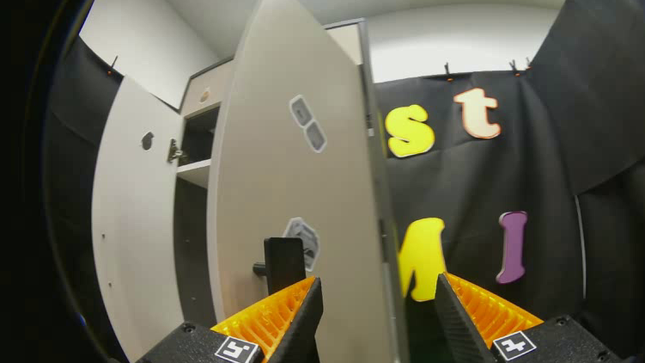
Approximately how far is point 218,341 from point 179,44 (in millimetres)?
3095

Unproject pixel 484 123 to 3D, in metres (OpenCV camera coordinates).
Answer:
(0.647, -0.267, 0.932)

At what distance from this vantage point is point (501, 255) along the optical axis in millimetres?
778

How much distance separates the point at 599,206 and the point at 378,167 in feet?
3.836

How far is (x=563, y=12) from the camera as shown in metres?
0.707

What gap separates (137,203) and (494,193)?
108.3cm

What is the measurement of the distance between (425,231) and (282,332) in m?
0.794

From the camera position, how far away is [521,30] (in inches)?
61.57

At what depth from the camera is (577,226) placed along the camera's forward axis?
0.797m

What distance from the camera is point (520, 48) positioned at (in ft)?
4.919

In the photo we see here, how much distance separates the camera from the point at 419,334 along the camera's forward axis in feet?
2.411

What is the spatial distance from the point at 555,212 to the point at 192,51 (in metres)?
3.391

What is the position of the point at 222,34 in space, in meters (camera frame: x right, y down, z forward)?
(-1.192, -1.776, 2.436)

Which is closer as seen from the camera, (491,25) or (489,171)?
(489,171)

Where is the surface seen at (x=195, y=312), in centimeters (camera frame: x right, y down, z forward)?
(-35.0, 38.2, 57.6)

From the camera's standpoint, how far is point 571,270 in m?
0.742

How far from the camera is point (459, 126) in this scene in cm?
94.3

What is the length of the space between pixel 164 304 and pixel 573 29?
2.012 meters

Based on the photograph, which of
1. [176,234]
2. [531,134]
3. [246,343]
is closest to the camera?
[246,343]

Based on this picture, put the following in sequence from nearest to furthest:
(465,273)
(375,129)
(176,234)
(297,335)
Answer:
(297,335) < (375,129) < (176,234) < (465,273)

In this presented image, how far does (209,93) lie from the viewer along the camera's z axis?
615 millimetres

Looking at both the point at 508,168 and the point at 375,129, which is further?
the point at 508,168

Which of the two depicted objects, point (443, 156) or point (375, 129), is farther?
point (443, 156)
